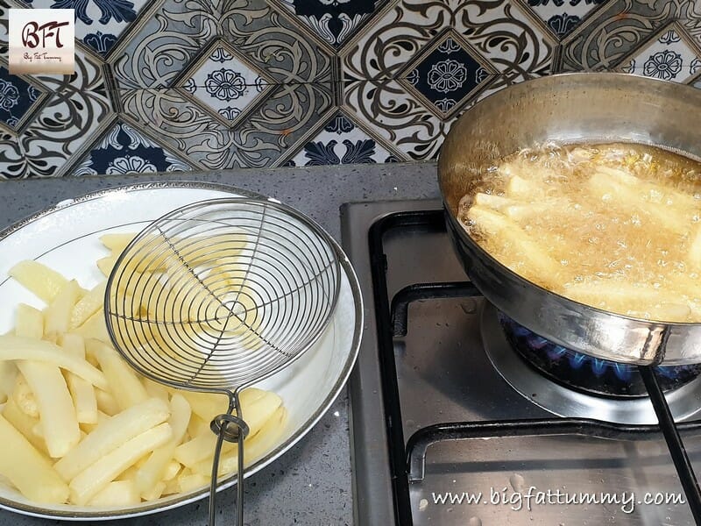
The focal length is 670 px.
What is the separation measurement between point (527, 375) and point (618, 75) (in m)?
0.33

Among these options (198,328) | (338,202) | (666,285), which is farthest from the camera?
(338,202)

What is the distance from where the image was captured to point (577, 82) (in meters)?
0.72

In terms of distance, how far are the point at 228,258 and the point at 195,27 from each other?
0.86 ft

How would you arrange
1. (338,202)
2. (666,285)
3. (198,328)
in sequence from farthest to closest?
(338,202) > (198,328) > (666,285)

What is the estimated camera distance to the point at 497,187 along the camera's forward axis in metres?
0.71

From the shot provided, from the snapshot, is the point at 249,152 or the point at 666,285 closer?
the point at 666,285

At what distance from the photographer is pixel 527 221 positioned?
2.17 ft

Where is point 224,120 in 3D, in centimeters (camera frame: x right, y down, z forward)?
(-16, -18, 85)

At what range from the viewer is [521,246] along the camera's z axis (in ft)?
2.04

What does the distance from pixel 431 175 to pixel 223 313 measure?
1.13 ft

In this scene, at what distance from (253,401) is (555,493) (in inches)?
11.0

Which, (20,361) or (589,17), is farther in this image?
(589,17)

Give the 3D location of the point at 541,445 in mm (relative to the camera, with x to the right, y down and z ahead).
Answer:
(177, 169, 625)

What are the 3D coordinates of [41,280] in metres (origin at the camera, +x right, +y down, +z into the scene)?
(-0.32, 0.02, 0.71)

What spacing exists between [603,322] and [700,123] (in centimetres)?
35

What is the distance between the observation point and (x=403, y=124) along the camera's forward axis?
34.3 inches

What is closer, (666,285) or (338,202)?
(666,285)

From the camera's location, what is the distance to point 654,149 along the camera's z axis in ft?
2.44

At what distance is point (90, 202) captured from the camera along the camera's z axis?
2.51 feet

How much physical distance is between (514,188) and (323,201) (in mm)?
267

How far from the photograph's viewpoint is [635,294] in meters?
0.57

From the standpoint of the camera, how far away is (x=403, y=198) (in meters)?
0.87
